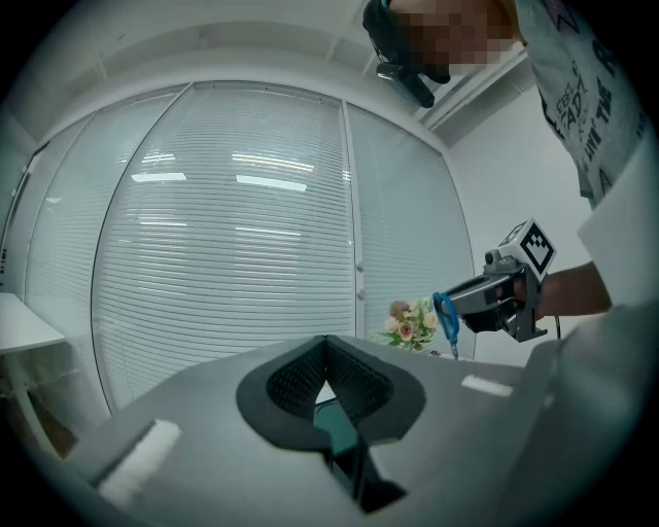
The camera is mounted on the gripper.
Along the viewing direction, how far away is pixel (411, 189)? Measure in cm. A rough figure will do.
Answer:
85 centimeters
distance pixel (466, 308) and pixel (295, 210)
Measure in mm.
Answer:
581 millimeters
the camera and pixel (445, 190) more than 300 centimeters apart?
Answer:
No
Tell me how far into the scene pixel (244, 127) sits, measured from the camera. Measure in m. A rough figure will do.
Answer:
0.56 meters
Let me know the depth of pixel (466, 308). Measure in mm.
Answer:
153 millimeters
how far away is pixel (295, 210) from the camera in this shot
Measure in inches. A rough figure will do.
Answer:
23 inches
